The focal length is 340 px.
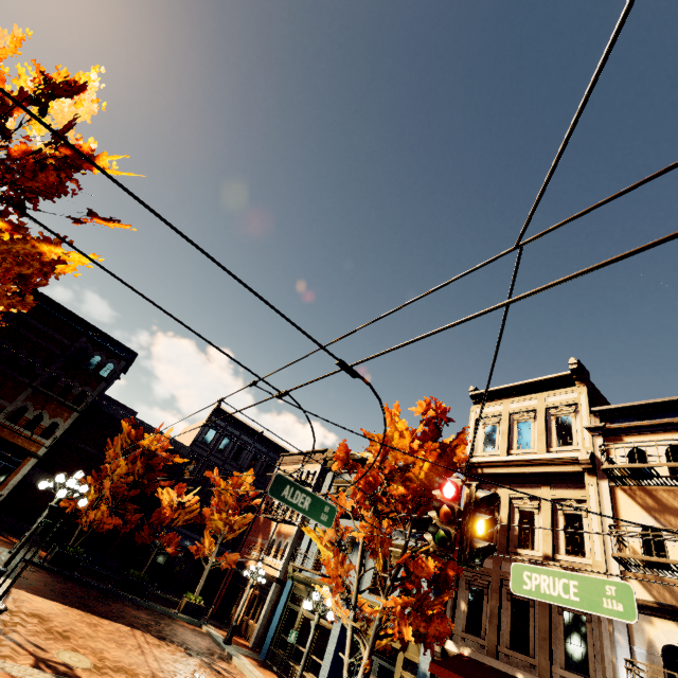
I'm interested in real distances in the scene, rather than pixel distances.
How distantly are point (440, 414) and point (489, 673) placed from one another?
769cm

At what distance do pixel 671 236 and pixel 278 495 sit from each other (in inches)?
275

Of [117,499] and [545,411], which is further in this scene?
[117,499]

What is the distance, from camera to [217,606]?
24.2 metres

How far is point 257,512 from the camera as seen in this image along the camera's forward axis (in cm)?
2817

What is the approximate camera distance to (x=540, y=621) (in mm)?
10422

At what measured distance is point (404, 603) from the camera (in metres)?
9.72

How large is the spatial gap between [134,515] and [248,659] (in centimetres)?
970

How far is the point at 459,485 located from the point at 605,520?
10.3 m

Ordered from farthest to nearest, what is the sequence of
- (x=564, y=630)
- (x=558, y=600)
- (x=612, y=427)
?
(x=612, y=427)
(x=564, y=630)
(x=558, y=600)

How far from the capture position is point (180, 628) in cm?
1683

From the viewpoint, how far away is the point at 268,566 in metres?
20.8

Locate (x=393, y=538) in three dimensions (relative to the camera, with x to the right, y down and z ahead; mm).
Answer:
(1315, 4814, 8172)

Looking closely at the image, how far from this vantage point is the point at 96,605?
1446cm

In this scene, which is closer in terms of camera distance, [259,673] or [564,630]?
[564,630]

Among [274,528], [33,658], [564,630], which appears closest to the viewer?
[33,658]

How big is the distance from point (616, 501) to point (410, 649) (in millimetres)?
9050

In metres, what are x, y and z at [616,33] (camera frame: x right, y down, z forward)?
(1.23, -1.35, 1.50)

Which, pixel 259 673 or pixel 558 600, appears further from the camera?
pixel 259 673

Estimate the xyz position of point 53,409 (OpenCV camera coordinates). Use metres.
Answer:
(-18.88, 4.66, 22.42)

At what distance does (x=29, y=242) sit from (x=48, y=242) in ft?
0.96

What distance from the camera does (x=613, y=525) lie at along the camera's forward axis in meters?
10.6

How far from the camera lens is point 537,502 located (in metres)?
12.9
